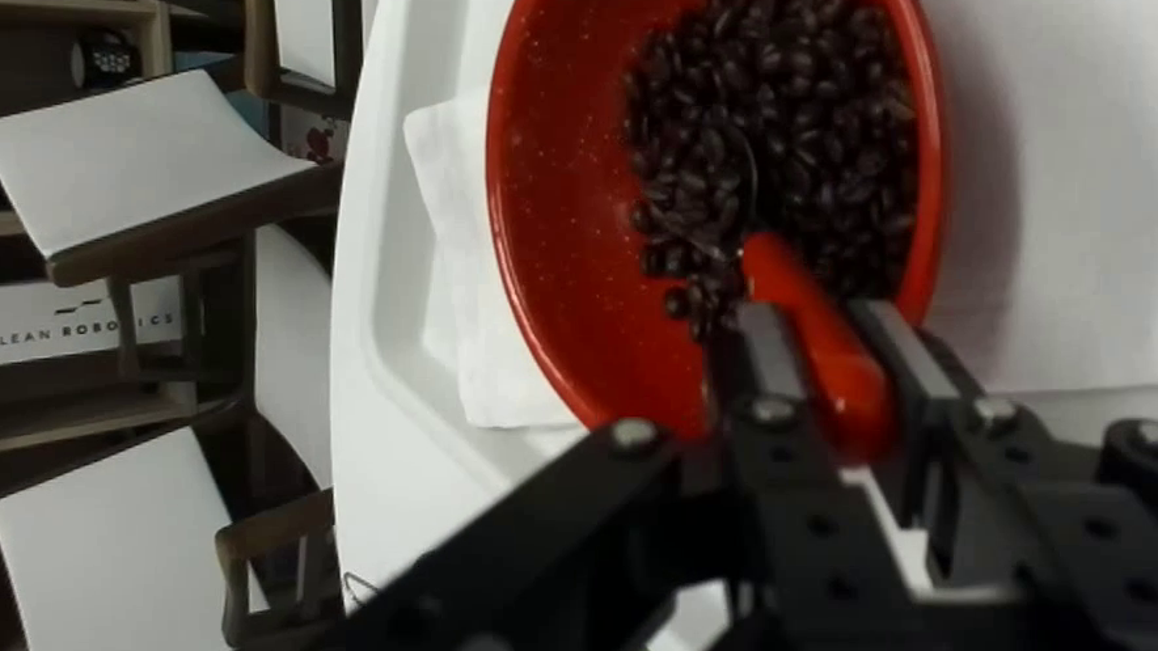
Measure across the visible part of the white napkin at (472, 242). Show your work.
Real size: about 13.7 cm
Endpoints: (436, 105), (522, 426)
Apparent size = sqrt((522 - 436)^2 + (426 - 105)^2) = 332 px
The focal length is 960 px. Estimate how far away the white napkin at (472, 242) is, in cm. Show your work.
Depth = focal length * real size / apparent size = 960 * 13.7 / 332 = 39.6 cm
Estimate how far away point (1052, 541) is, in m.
0.096
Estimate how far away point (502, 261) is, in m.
0.304
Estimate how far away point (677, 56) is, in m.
0.291
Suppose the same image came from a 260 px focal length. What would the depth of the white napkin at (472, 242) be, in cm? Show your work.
Depth = focal length * real size / apparent size = 260 * 13.7 / 332 = 10.7 cm
